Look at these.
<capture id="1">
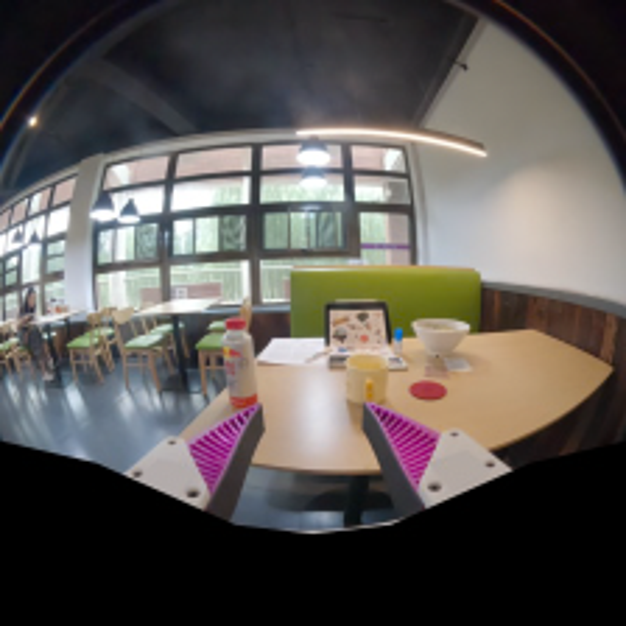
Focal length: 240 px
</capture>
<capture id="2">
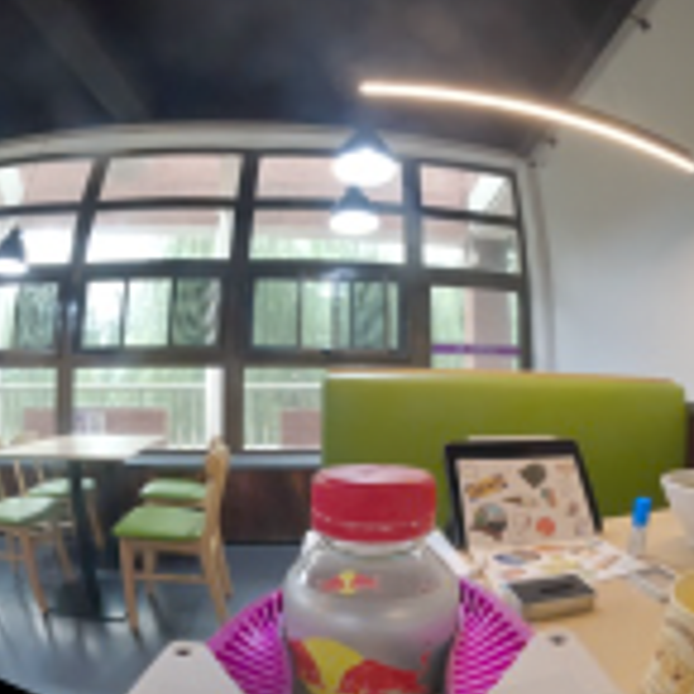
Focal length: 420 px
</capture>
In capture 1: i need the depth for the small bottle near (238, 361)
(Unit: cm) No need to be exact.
44 cm
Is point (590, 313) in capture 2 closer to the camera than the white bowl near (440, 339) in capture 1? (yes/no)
No
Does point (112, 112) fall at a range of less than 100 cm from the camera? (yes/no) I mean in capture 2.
No
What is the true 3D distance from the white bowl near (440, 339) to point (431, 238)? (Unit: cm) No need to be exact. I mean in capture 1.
271 cm
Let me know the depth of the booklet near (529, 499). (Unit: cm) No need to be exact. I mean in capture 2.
56 cm
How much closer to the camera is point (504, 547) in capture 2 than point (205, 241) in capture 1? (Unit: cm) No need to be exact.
260 cm
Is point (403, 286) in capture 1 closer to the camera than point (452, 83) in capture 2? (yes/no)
No
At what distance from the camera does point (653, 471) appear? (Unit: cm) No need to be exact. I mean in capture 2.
112 cm
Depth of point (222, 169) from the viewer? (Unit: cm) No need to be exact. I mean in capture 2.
316 cm
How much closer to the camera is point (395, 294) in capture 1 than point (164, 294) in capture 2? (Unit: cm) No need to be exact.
148 cm
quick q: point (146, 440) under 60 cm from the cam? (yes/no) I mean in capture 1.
No
